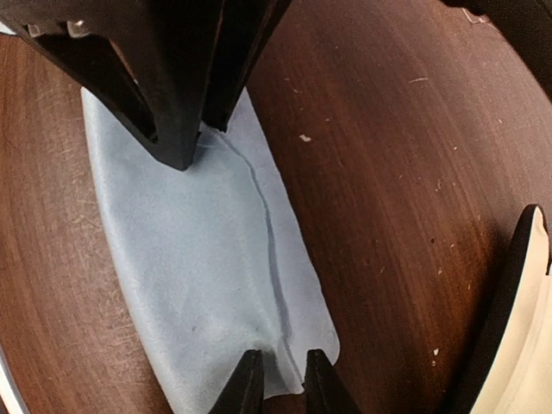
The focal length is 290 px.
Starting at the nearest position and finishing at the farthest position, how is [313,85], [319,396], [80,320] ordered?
[319,396]
[80,320]
[313,85]

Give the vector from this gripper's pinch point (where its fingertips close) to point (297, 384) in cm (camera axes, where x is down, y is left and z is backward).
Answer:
(1.6, -0.5, -0.9)

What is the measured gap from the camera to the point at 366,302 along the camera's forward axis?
11.5 centimetres

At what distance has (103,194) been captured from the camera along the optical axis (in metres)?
0.09

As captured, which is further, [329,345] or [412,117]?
[412,117]

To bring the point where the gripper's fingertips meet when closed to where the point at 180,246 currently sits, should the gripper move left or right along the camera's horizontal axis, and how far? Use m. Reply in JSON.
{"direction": "left", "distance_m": 0.037}

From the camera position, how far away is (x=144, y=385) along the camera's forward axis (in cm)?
8.7

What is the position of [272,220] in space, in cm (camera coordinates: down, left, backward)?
(0.6, 0.3, -11.1)

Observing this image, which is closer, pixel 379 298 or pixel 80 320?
pixel 80 320

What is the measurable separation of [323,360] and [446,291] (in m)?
0.08

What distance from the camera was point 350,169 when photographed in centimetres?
12.5

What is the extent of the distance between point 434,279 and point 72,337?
16.0cm

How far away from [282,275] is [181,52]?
0.09m

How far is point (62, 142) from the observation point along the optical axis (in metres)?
0.10

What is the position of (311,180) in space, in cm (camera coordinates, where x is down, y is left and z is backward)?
(-1.0, -1.3, -11.9)

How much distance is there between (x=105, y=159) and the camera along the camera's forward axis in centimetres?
9.2

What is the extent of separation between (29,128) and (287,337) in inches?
5.54

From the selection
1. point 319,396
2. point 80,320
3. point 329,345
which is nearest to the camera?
point 319,396

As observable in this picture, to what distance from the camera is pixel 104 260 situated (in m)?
0.09

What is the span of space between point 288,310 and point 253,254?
2.6 cm

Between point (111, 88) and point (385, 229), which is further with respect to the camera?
point (385, 229)

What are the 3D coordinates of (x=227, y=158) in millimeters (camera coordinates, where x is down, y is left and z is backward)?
(-18, 20, -110)

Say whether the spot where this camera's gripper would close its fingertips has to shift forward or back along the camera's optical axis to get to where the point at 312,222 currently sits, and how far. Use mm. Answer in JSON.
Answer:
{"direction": "forward", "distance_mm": 23}

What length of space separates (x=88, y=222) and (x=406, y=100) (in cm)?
16.2

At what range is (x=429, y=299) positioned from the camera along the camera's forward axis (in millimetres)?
123

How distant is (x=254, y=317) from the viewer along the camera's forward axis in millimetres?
102

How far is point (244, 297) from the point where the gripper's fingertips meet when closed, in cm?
2.8
